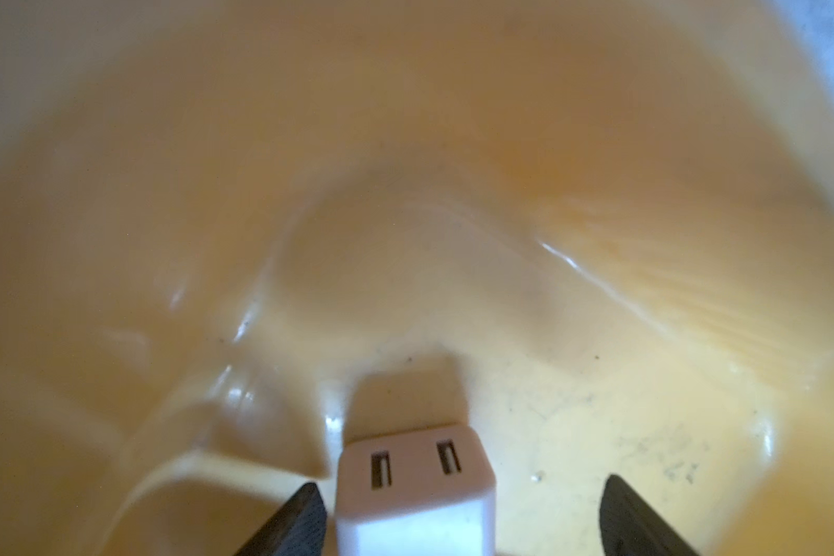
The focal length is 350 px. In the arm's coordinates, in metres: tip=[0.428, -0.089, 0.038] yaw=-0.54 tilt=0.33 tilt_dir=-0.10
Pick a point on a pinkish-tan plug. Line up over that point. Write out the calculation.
Pinkish-tan plug: at (414, 516)
Spot straight below the gripper: (463, 489)
Offset right in the picture: about -0.015 m
Offset up in the picture: about 0.007 m (measured in the arm's xy plane; from this camera angle, the point appears below the landing spot)
Picture right, in the arm's axes = (cos(yaw), sin(yaw)) = (cos(-0.54), sin(-0.54)) = (0.858, -0.514)
Picture up, in the arm's axes = (-sin(yaw), cos(yaw)) = (0.514, 0.858)
Move = offset right * picture right + offset up * picture up = -0.015 * (0.858, -0.514) + 0.007 * (0.514, 0.858) = (-0.009, 0.014) m
Target = tip + move = (0.428, -0.089) + (-0.009, 0.014) = (0.419, -0.075) m
Distance to move = sqrt((-0.009)^2 + 0.014^2) = 0.017 m
Already lined up (within 0.02 m)? 0.017 < 0.02, so yes
